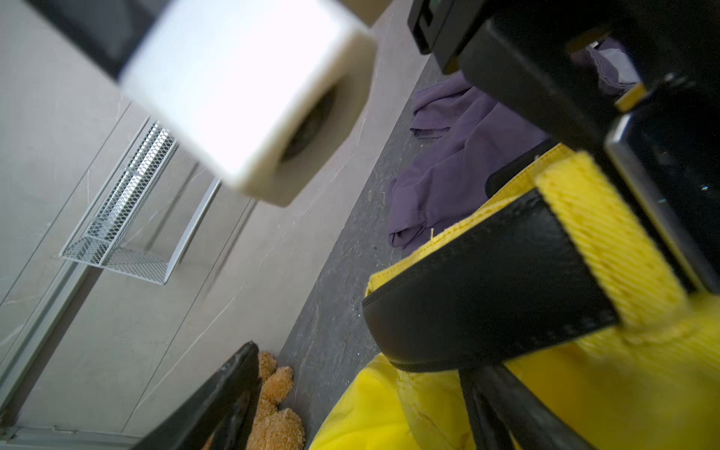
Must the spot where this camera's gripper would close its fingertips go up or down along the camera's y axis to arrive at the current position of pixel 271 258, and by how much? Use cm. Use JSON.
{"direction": "down", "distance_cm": 4.6}

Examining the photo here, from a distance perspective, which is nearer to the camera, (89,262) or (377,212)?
(89,262)

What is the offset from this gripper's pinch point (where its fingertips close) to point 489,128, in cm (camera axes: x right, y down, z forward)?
(16.7, -15.4, 22.9)

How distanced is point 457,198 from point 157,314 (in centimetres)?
61.2

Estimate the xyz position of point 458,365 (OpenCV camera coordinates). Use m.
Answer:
(0.032, 0.045, 0.080)

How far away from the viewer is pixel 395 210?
1.241ft

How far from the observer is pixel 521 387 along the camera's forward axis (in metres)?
0.065

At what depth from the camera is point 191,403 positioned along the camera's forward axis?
0.064 m

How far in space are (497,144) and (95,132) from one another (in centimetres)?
65.7

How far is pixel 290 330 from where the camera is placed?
2.053 ft

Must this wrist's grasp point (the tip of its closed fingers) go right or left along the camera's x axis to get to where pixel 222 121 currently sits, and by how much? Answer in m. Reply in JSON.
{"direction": "left", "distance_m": 0.021}

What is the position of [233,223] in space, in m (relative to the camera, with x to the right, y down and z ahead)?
(-0.279, 0.019, 0.560)

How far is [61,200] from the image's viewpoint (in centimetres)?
43.5

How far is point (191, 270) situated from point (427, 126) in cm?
56.6

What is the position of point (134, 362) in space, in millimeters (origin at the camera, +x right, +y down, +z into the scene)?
(-453, 279, 506)

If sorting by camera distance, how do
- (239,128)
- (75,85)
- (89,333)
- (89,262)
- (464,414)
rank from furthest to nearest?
(89,333) → (75,85) → (89,262) → (464,414) → (239,128)

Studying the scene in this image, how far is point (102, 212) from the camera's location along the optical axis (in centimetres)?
43.5

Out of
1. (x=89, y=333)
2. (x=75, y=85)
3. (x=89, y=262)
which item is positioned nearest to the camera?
(x=89, y=262)

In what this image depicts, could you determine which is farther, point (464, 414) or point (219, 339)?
point (219, 339)

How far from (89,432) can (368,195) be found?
710 mm

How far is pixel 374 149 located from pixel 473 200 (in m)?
0.395

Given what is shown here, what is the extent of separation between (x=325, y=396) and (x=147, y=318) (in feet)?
1.287

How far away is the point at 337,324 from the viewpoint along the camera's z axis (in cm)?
47.7

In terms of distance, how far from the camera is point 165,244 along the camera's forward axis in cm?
50.7

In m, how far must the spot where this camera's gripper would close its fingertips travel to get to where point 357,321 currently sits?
0.362

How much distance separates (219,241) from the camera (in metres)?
0.551

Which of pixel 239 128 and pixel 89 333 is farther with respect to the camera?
pixel 89 333
